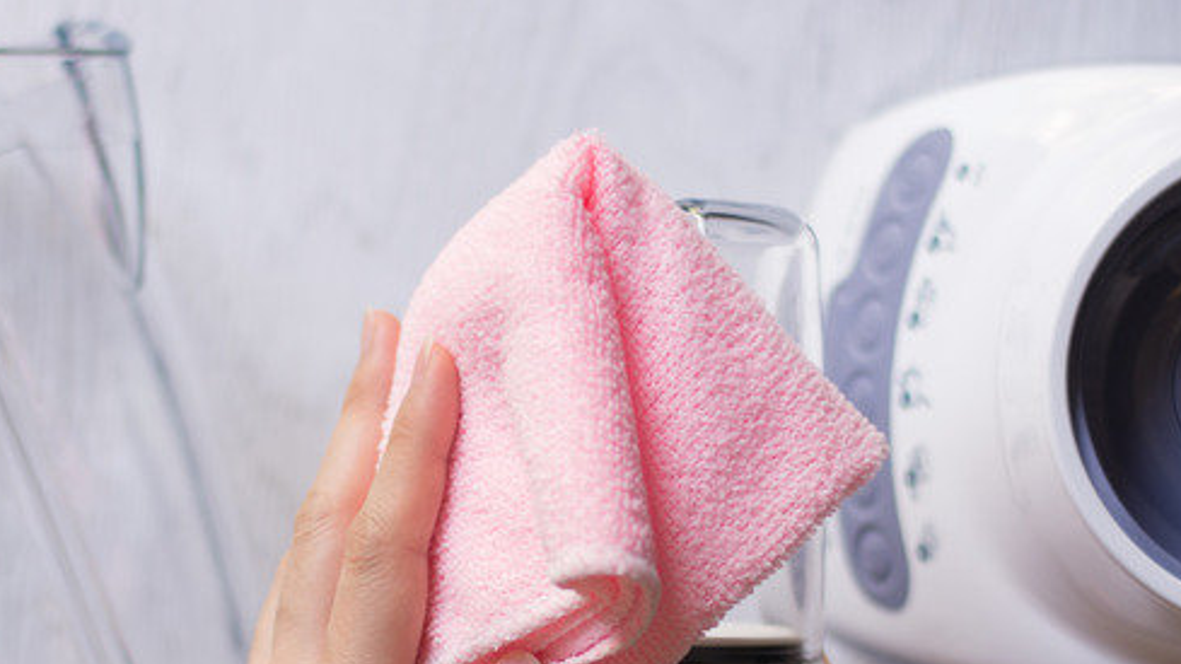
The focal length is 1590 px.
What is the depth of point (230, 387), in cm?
49.8
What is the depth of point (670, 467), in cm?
30.1
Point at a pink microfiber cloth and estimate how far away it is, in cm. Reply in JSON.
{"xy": [612, 440], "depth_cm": 28.4}
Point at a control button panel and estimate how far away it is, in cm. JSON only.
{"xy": [875, 353], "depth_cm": 40.6}
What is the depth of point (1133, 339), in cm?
34.5
